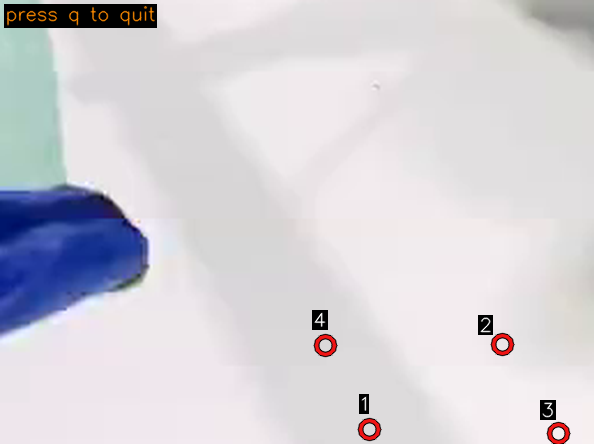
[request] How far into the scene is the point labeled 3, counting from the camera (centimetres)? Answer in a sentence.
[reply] The image puts the point labeled 3 at a depth of 16.1 centimetres.
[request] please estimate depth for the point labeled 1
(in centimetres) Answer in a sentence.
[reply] The distance from the camera to the point labeled 1 is 16.1 centimetres.
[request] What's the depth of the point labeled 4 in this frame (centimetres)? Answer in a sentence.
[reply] The camera sees the point labeled 4 at a depth of 17.7 centimetres.
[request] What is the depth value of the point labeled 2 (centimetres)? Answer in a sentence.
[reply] Measured from the camera, the point labeled 2 is 17.8 centimetres away.
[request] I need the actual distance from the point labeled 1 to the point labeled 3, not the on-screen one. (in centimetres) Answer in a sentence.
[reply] Measured in 3D, the distance from the point labeled 1 to the point labeled 3 is 3.0 centimetres.
